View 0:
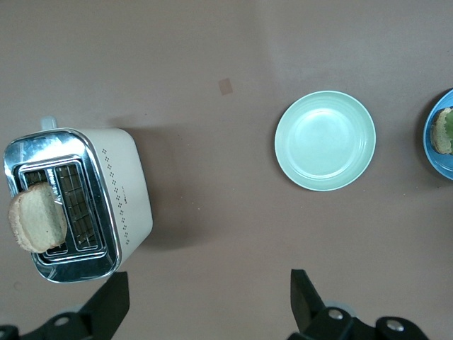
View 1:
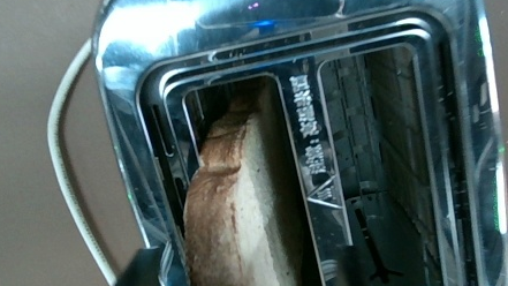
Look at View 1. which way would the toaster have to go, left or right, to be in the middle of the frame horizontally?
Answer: left
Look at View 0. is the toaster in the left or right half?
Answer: left
